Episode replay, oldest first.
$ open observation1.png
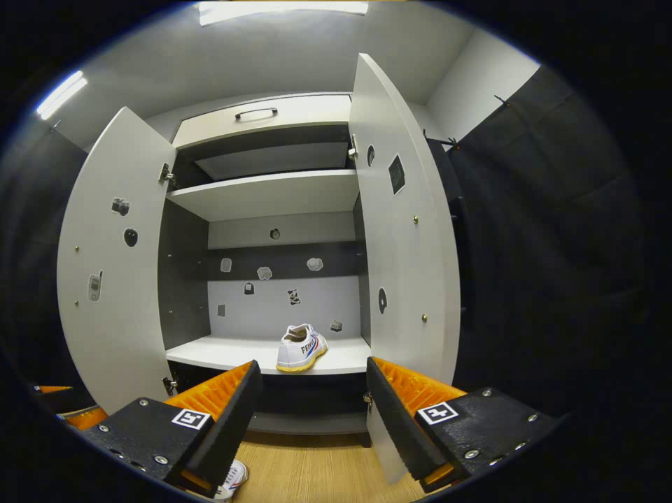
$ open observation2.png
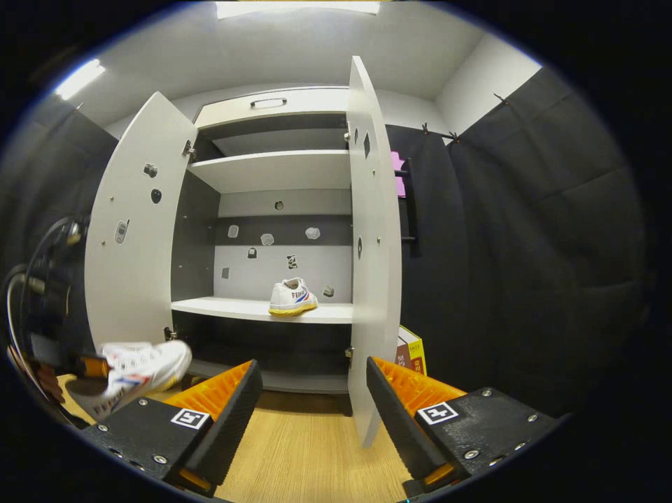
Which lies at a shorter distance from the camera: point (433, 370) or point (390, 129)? point (433, 370)
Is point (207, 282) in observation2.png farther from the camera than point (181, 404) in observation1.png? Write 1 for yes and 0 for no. 1
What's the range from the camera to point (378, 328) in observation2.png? 0.25 meters
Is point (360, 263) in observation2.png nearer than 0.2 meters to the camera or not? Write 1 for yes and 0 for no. 0
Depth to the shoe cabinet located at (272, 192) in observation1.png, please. 0.55 meters
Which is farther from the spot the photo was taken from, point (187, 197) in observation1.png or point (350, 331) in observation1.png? point (350, 331) in observation1.png
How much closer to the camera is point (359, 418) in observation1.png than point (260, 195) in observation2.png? 0.39 meters
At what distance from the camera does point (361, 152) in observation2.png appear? 0.36 meters
